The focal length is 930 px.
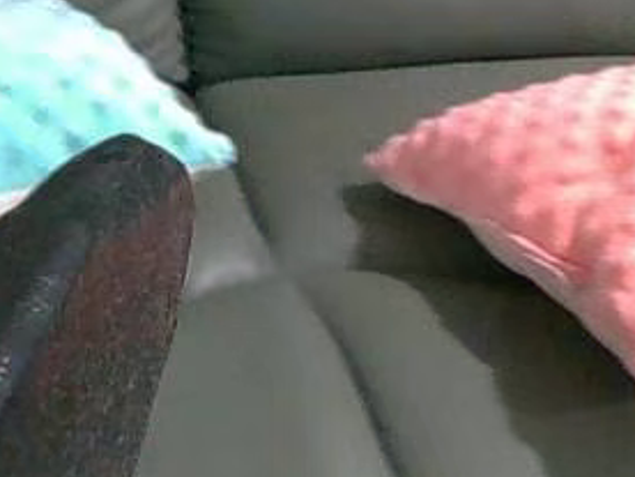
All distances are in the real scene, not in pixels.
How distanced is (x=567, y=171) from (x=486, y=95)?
0.334m

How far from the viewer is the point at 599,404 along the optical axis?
1.258 ft

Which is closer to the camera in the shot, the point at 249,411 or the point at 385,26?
the point at 249,411

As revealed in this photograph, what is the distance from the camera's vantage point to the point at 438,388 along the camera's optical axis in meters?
0.398

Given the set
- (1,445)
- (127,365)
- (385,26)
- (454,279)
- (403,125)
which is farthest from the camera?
(385,26)

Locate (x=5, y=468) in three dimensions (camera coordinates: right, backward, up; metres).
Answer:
(-0.020, -0.063, -0.014)

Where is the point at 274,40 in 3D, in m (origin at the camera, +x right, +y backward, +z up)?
(-0.036, -0.769, 0.167)

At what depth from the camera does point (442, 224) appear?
52.9 cm

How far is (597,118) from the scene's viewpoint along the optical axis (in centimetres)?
43.5

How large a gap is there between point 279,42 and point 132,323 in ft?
2.310

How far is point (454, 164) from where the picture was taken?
1.552 ft

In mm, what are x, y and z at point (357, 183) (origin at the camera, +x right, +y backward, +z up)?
(25, -564, 34)

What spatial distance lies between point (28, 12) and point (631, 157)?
31.3 centimetres

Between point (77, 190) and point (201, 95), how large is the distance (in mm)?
681

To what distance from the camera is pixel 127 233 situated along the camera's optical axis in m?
0.083

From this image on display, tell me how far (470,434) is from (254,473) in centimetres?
8.7

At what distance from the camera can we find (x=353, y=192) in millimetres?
555

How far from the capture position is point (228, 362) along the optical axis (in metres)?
0.412

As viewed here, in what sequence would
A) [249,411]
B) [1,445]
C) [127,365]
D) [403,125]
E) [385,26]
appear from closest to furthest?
1. [1,445]
2. [127,365]
3. [249,411]
4. [403,125]
5. [385,26]

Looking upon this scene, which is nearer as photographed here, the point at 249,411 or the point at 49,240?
the point at 49,240

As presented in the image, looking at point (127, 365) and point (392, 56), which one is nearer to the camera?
point (127, 365)

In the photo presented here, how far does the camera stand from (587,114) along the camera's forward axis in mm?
442
